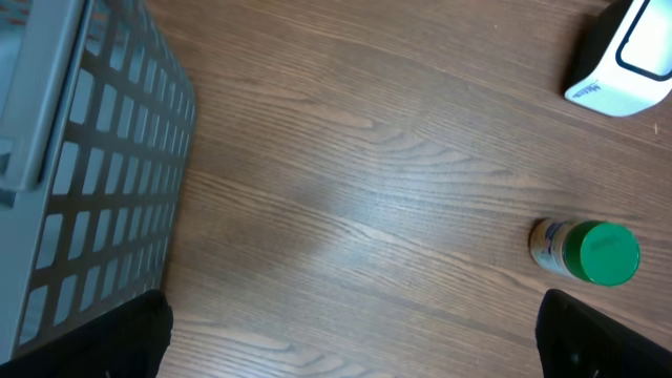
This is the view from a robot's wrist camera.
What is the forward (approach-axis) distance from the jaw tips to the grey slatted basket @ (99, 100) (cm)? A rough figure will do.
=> 10 centimeters more.
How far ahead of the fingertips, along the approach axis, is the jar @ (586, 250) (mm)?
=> Around 211 millimeters to go.
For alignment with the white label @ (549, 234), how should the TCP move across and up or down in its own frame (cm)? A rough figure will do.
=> Move 25 centimeters right and 15 centimeters down.
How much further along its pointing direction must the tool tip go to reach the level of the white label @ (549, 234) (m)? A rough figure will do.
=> Approx. 0.26 meters.
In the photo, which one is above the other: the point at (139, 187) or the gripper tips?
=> The point at (139, 187) appears above the gripper tips in the photo.
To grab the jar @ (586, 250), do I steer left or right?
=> Confirmed: right.
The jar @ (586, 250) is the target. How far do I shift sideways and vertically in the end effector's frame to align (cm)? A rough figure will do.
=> Go 25 centimeters right and 13 centimeters down.
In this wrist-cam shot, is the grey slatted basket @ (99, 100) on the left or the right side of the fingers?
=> Going by the photo, left.
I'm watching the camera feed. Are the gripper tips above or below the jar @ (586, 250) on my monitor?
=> The gripper tips appear below the jar @ (586, 250) in the 2D image.
